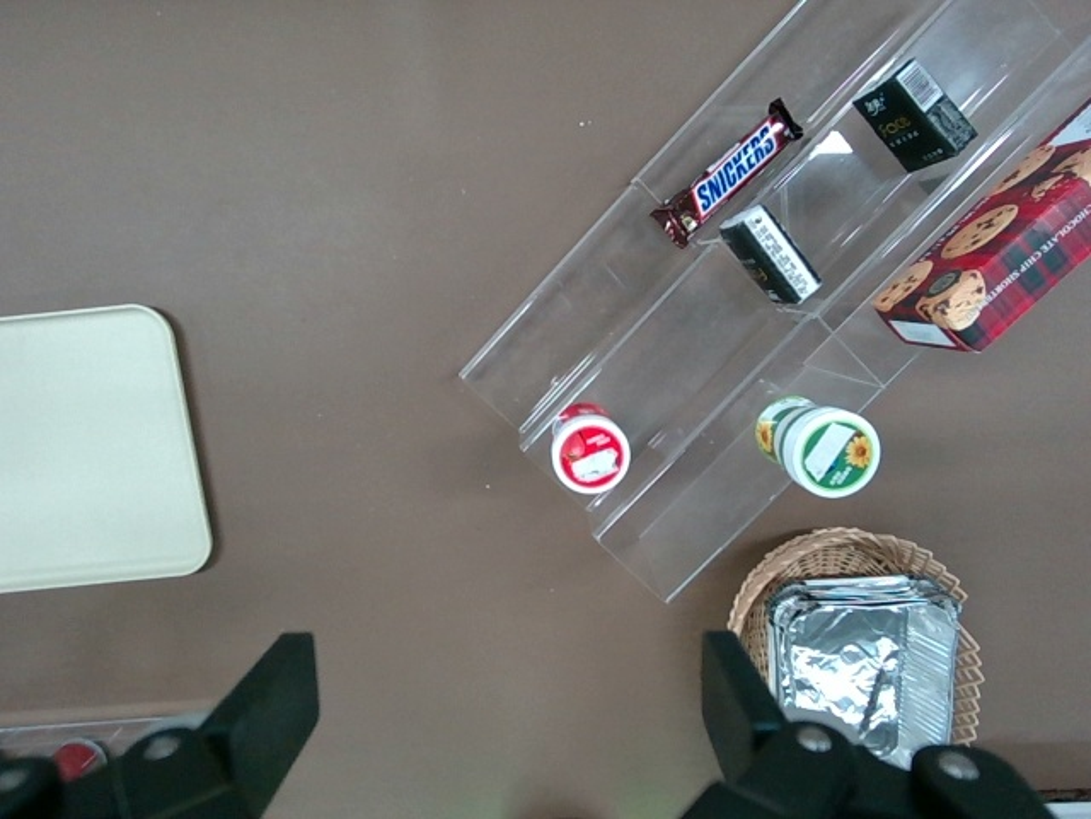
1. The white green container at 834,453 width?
I'd put it at 4.8 cm.
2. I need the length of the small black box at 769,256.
It's about 7.0 cm long.
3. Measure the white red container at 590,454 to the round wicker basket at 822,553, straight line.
Straight line: 32.5 cm.
